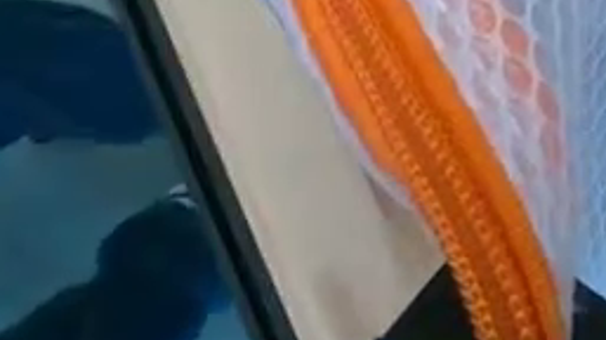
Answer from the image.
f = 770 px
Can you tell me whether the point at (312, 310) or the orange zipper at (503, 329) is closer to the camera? The orange zipper at (503, 329)
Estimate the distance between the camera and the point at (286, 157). 307 millimeters
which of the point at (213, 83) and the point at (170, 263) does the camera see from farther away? The point at (170, 263)
